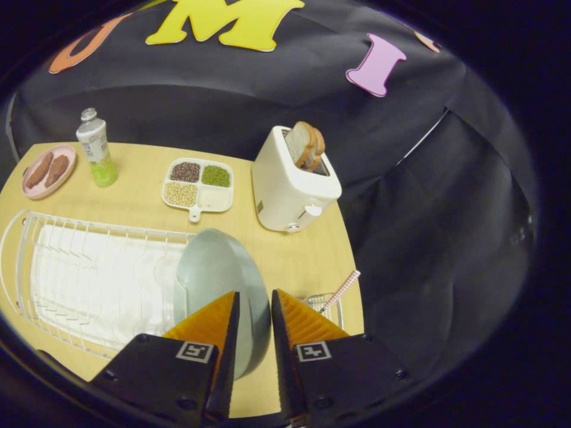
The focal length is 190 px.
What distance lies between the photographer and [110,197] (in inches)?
11.35

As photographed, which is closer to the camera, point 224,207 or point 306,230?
point 224,207

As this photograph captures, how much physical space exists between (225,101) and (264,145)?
190mm

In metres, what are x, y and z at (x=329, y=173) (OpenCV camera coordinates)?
(0.091, -0.095, 0.380)

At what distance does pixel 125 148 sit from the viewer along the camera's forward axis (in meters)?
0.378

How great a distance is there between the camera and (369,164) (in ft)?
2.385

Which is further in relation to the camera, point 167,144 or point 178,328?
point 167,144

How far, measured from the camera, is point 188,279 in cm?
23.8

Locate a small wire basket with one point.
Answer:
[326, 303]

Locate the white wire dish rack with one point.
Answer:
(68, 279)

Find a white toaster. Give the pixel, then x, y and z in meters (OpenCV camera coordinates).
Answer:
(291, 184), at (0.010, -0.057, 0.324)

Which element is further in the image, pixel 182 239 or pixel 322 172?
pixel 322 172

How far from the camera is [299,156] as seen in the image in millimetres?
360

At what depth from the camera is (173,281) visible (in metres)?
0.274

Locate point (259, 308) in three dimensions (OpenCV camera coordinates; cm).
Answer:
(-1.7, 7.7, 12.0)

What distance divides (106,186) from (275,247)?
0.439m

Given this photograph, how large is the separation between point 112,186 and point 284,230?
1.428 ft

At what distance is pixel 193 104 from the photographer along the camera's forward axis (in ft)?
1.276

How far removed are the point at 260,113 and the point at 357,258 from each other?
81.3cm

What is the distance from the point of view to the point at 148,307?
0.220 metres
